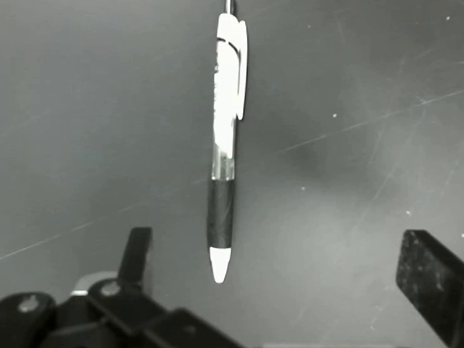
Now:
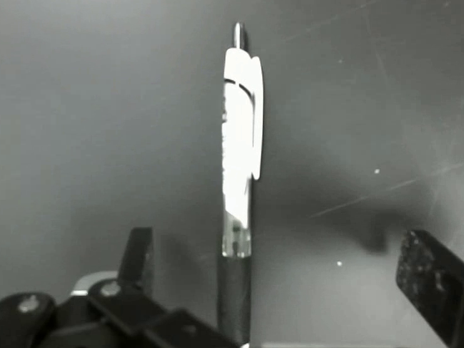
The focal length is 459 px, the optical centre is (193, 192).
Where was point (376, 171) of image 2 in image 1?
[334, 115]
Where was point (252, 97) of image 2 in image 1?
[238, 53]
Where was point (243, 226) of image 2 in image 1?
[229, 156]
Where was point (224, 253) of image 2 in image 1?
[213, 177]
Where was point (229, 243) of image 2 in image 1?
[218, 169]
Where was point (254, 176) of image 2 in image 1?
[238, 117]
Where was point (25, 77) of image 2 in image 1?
[55, 32]
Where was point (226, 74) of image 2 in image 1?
[218, 34]
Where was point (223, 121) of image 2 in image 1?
[215, 71]
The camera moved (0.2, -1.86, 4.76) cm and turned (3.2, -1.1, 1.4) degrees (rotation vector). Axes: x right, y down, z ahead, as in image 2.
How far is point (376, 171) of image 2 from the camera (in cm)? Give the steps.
In image 1: (334, 115)
Lens distortion: small
With the camera's turn undone = (334, 115) rotated by (-3.2, 1.1, -1.4) degrees = (341, 137)
Shift in x = 341 - 376 = -35 px
Pixels from centre = 341 - 193 = 148 px
Depth = (focal length * move right - pixels from centre * move ahead) / shift = (459 * 0.2 - 148 * 4.76) / (-35) = (91.8 - 704.48) / (-35) = -612.68 / (-35) = 17.5 cm
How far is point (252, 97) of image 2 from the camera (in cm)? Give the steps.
In image 1: (238, 53)
Lens distortion: small
With the camera's turn undone = (238, 53) rotated by (-3.2, 1.1, -1.4) degrees = (243, 79)
Shift in y = 79 - 97 = -18 px
Pixels from centre = 79 - 192 = -113 px
Depth = (focal length * move down - pixels from centre * move ahead) / shift = (459 * (-1.86) - (-113) * 4.76) / (-18) = (-853.74 - (-537.88)) / (-18) = -315.86 / (-18) = 17.5 cm
